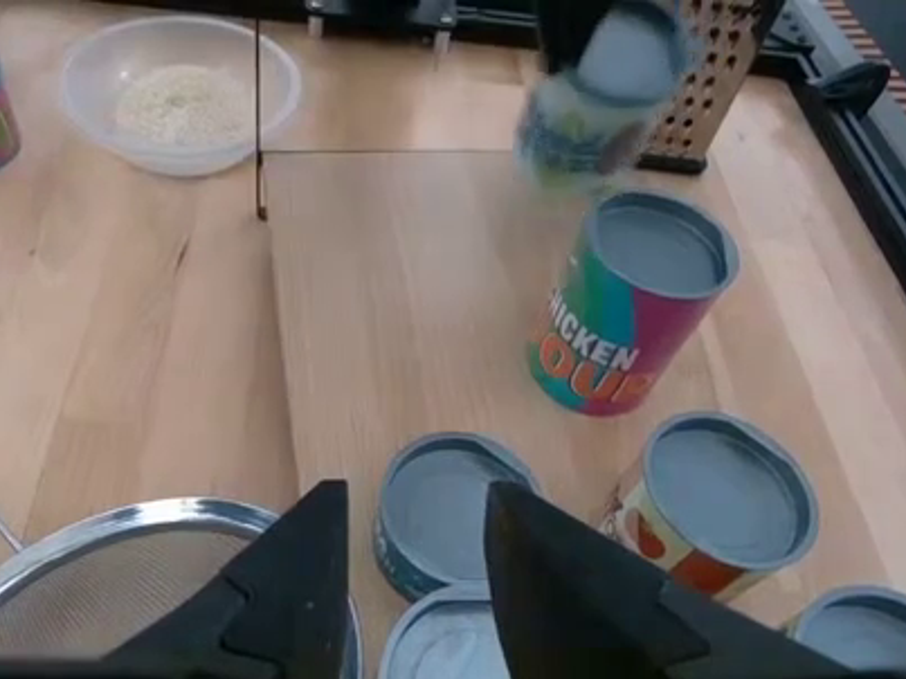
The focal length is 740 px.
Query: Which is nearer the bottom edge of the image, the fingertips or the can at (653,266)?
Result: The fingertips
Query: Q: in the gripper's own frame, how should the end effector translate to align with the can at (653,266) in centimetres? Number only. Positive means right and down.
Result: (+11.7, -0.3)
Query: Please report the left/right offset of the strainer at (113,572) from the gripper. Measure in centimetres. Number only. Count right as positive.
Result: -11.0
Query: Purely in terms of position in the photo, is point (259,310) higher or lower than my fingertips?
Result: Higher
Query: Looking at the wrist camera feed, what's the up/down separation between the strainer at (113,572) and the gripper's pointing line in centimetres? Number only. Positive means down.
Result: +11.8
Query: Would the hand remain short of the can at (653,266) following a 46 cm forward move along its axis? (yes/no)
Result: No
